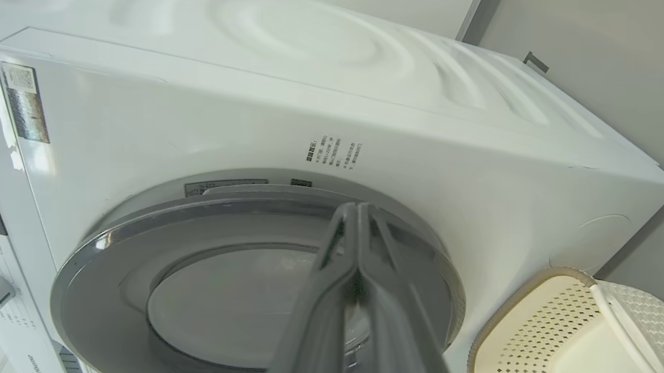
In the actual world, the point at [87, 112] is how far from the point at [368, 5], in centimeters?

My estimate is 65.6 cm.

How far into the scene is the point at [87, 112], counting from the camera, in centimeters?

Close to 27.7 cm.

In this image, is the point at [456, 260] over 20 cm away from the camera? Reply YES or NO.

YES

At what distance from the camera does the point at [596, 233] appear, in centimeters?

Roughly 35.6 cm from the viewpoint.

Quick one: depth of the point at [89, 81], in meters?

Roughly 0.264 m from the viewpoint.

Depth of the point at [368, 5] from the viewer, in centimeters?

I'd estimate 78.2 cm.

